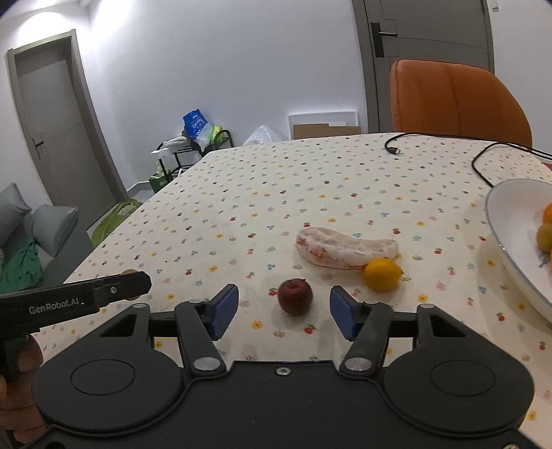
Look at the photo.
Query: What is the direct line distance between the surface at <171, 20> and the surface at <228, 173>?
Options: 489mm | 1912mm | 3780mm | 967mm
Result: 1912mm
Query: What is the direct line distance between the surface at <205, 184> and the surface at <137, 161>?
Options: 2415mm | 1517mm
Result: 2415mm
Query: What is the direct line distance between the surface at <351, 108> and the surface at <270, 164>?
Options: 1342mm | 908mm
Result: 1342mm
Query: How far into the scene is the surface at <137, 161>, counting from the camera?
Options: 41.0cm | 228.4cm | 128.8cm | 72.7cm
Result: 228.4cm
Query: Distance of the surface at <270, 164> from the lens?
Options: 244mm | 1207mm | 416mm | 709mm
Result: 416mm
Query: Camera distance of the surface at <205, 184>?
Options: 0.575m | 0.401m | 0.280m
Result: 0.401m
